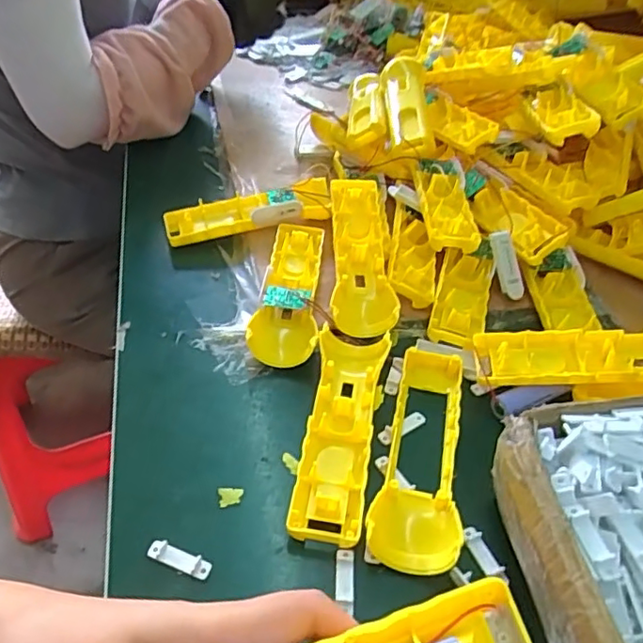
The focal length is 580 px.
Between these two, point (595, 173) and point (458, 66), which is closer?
point (595, 173)

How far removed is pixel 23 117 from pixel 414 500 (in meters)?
0.603

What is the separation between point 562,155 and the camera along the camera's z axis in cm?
60.6

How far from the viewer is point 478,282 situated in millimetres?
500

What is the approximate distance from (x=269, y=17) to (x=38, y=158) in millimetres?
359

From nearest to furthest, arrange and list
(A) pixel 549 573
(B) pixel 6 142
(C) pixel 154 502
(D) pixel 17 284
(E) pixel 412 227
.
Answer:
1. (A) pixel 549 573
2. (C) pixel 154 502
3. (E) pixel 412 227
4. (B) pixel 6 142
5. (D) pixel 17 284

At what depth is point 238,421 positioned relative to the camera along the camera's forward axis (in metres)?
0.406

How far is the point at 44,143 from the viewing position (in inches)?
27.42

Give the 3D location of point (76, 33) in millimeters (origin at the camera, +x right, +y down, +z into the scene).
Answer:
(-249, -293, 593)

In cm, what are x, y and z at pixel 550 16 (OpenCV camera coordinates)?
(36.2, -48.2, 92.4)

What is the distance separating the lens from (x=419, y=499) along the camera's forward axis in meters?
0.355

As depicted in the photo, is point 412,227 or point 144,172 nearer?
point 412,227

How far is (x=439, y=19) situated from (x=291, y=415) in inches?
28.21

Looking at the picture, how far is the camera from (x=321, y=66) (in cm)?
88.4

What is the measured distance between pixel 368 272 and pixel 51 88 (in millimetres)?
400

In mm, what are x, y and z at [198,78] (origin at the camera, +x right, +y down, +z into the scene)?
(-152, -302, 725)

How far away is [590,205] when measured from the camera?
1.722 feet

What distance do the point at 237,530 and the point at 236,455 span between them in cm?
5.3

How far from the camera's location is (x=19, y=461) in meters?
1.008

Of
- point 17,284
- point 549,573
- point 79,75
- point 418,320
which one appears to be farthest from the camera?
point 17,284

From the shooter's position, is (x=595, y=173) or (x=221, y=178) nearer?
(x=595, y=173)

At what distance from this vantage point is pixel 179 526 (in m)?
0.348

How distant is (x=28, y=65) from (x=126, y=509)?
480mm
